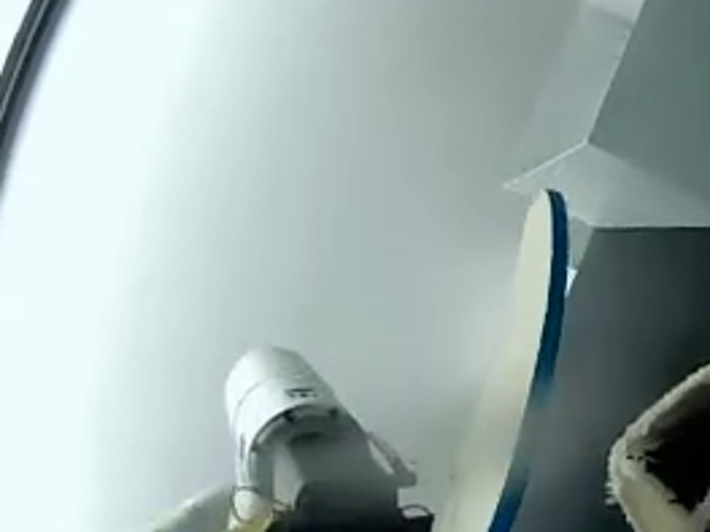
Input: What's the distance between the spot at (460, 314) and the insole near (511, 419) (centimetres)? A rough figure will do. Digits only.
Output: 147
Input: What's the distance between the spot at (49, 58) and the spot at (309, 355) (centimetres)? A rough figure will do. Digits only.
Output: 139
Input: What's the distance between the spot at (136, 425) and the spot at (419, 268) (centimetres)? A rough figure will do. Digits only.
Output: 103
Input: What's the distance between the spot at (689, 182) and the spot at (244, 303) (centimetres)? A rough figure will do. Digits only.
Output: 142
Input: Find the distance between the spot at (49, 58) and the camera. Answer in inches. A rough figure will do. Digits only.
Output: 67
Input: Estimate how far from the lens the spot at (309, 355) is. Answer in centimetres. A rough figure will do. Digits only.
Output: 164
